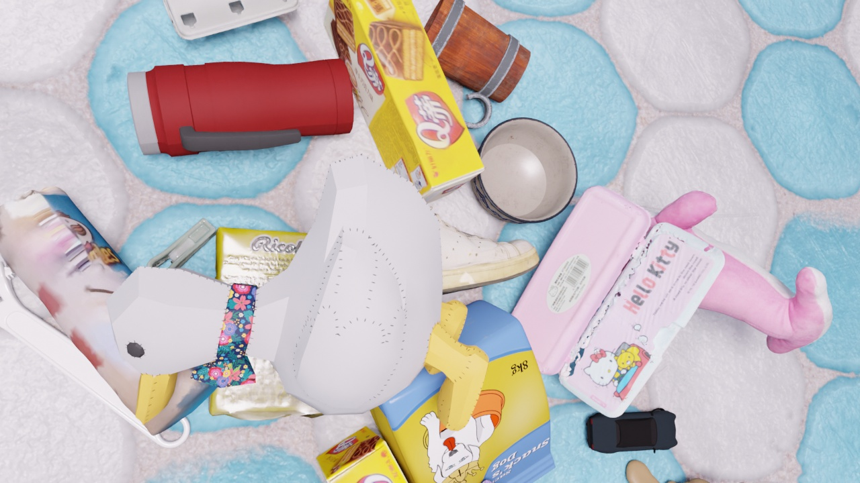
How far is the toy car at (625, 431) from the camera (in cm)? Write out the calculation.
Opposite edges: (586, 435), (675, 429)
Physical size across the line of sight ≈ 10.0 cm
Apparent size = √((675 - 586)² + (435 - 429)²) = 89 px
Focal length ≈ 620 px
Distance from the camera = focal length × physical size / apparent size = 620 × 10.0 / 89 = 69.7 cm
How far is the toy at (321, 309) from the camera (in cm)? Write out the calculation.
Opposite edges: (107, 307), (466, 309)
Physical size across the line of sight ≈ 26.6 cm
Apparent size = √((466 - 107)² + (309 - 307)²) = 359 px
Distance from the camera = focal length × physical size / apparent size = 620 × 26.6 / 359 = 45.9 cm
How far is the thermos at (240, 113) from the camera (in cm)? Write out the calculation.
Opposite edges: (131, 114), (353, 94)
Physical size across the line of sight ≈ 21.4 cm
Apparent size = √((353 - 131)² + (114 - 94)²) = 223 px
Distance from the camera = focal length × physical size / apparent size = 620 × 21.4 / 223 = 59.5 cm
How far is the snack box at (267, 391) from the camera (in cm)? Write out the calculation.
Opposite edges: (271, 231), (265, 419)
Physical size across the line of sight ≈ 18.4 cm
Apparent size = √((271 - 265)² + (419 - 231)²) = 188 px
Distance from the camera = focal length × physical size / apparent size = 620 × 18.4 / 188 = 60.7 cm
